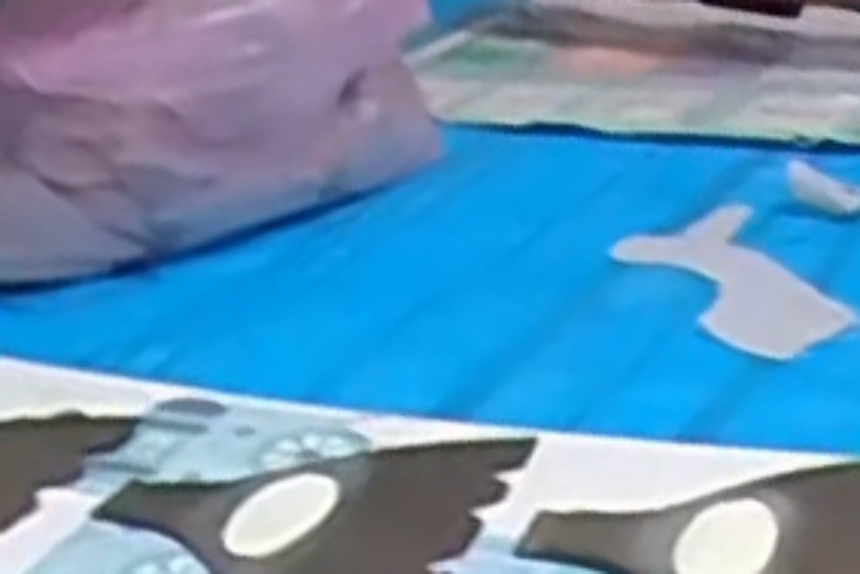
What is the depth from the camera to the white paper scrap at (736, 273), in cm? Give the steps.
Edge pixels: (609, 249), (859, 320)
Real size across the view: about 10.5 cm
Apparent size = sqrt((859 - 609)^2 + (320 - 249)^2) = 260 px
Focal length: about 1800 px
Distance = focal length * real size / apparent size = 1800 * 10.5 / 260 = 72.7 cm
